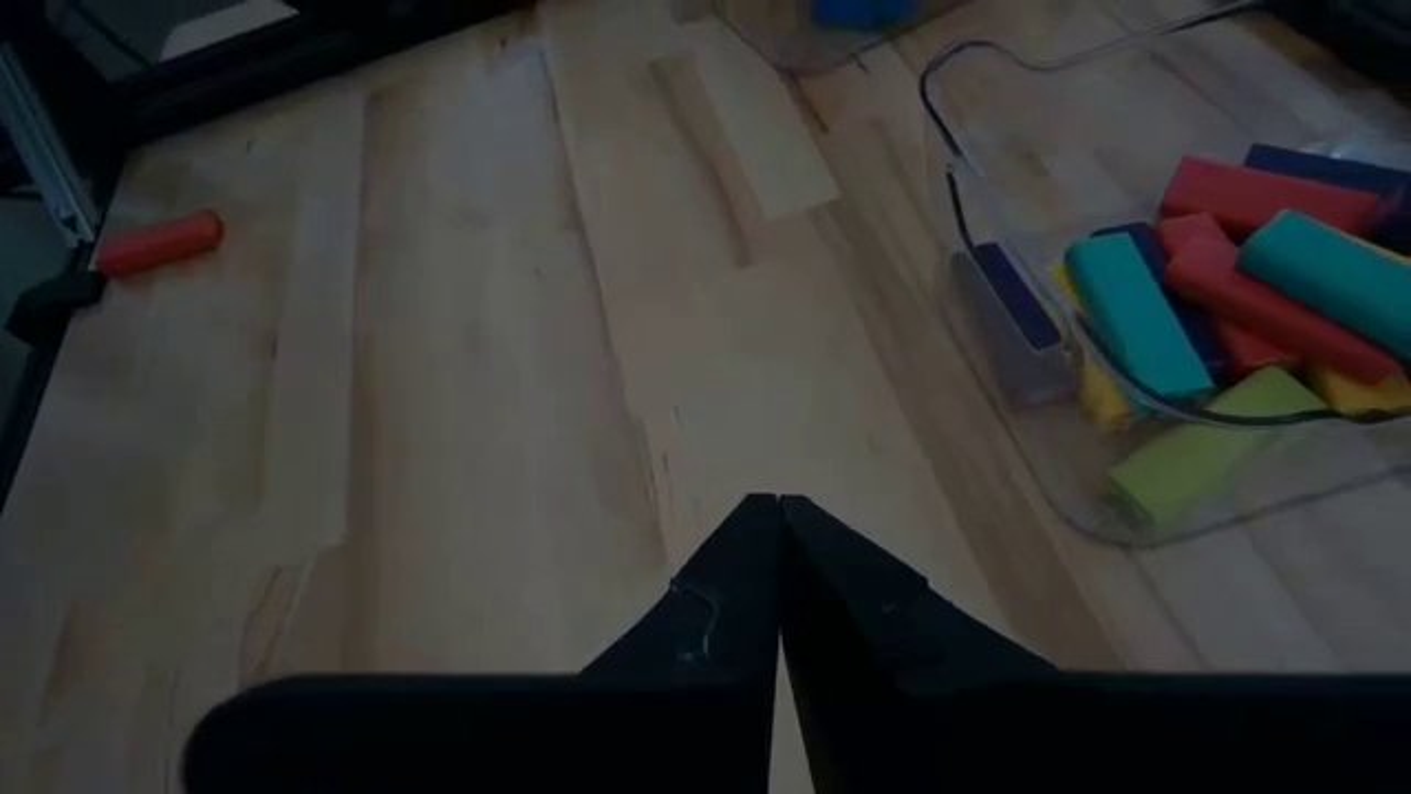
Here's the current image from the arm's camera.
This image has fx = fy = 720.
Prompt: Would a gripper starting at the right edge of the image have more or less risk of hitting the red block at [1242, 195] than one at the left edge?
Response: More

Prompt: Which side of the green block at [1118, 290] do I nudge, left or right, so it ends up closer to the middle of the image?
Response: Right

